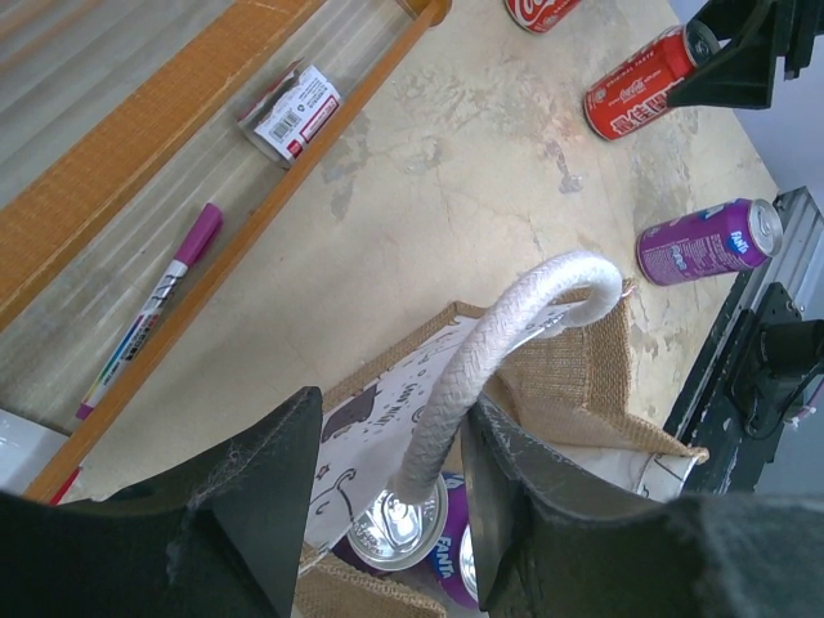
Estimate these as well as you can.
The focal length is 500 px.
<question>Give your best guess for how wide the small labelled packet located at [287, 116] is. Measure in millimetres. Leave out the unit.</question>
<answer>41</answer>
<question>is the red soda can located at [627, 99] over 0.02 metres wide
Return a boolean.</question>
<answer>True</answer>
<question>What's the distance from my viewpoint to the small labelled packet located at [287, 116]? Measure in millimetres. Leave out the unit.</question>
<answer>334</answer>
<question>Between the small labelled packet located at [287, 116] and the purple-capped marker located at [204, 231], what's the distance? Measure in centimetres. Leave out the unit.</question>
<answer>9.7</answer>
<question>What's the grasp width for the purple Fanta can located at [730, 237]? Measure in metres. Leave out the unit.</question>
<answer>0.061</answer>
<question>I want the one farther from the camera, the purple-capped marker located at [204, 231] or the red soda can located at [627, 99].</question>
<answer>red soda can</answer>
